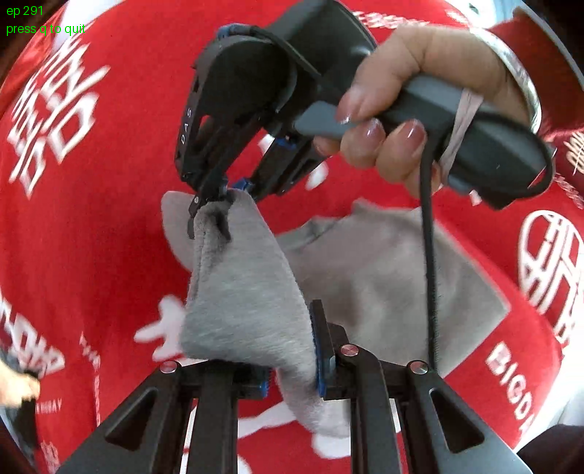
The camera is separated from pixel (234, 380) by 6.3 cm.
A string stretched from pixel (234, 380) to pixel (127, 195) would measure 40.7 cm.
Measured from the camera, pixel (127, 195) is 32.1 cm away.
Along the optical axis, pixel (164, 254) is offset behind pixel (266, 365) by 27.3 cm.
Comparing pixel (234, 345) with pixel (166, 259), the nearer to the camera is pixel (234, 345).
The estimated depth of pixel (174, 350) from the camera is 27.5 cm.
